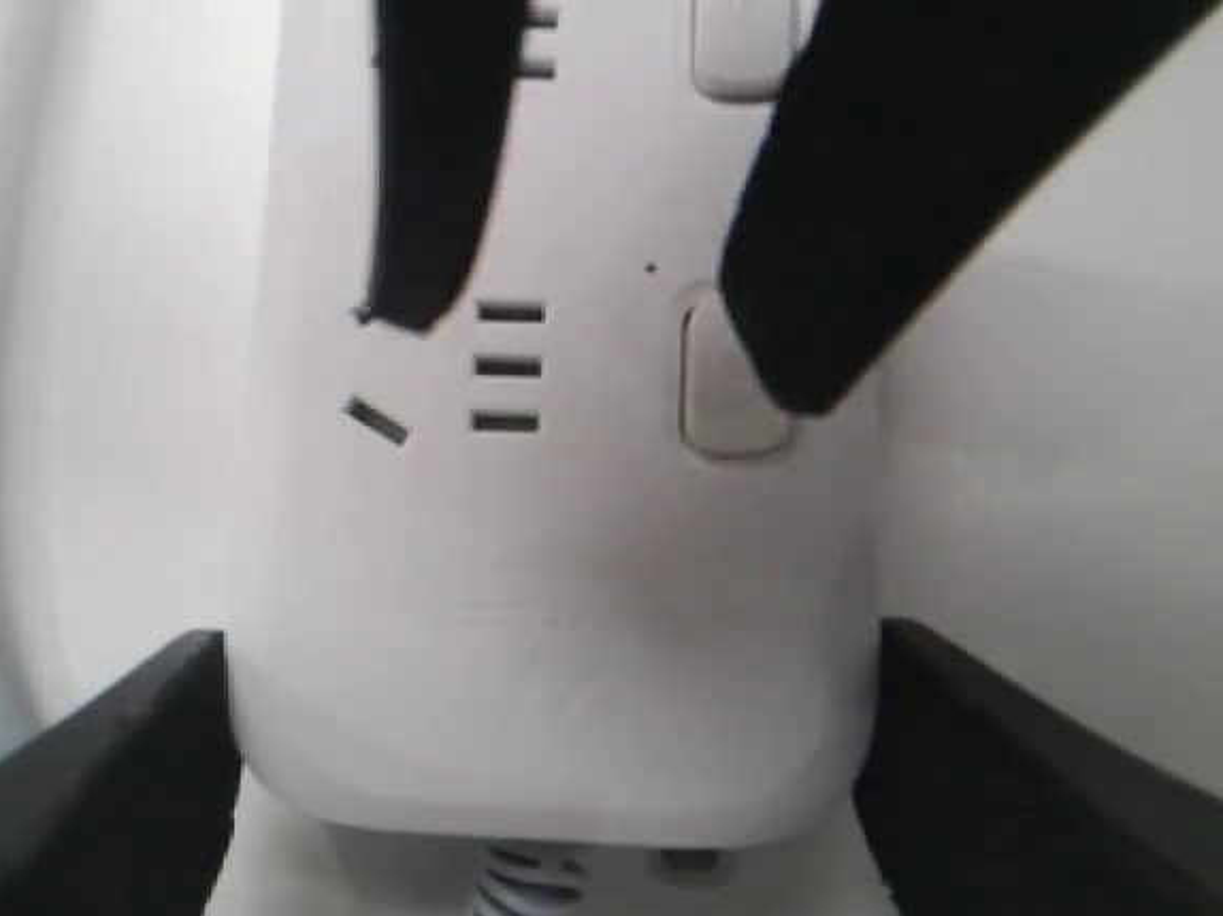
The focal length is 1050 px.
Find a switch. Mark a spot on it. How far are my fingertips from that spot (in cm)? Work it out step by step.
Where the fingertips would meet: pixel (551, 743), depth ≈ 12.0 cm
Switch: pixel (727, 416), depth ≈ 11.2 cm
Forward = object depth − fingertip depth = 11.2 − 12.0 = -0.8 cm
Right of the fingertips ≈ 1.9 cm
Down from the fingertips ≈ -3.7 cm
Straight-line distance = √(forward² + right² + down²) = √((-0.8)² + 1.9² + (-3.7)²) = 4.2 cm
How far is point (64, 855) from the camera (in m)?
0.072
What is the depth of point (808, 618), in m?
0.108
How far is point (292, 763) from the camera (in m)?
0.108
